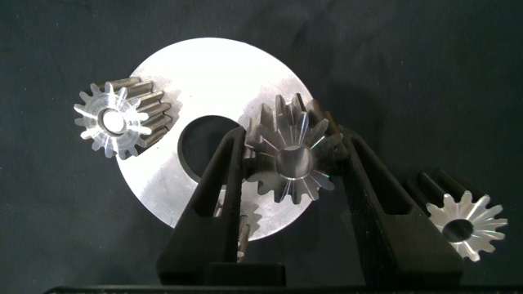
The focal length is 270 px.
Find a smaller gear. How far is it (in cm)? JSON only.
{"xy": [124, 121], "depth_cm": 13.6}
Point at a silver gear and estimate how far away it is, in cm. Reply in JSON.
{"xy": [289, 147], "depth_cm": 10.2}
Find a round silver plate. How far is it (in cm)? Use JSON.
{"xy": [216, 76], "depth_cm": 15.1}
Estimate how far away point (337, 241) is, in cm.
19.1
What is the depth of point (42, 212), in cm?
20.7
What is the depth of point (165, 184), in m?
0.176
